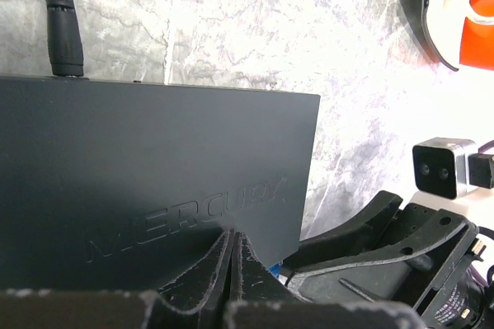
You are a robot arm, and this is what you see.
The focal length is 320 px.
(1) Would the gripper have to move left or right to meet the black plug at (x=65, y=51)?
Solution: left
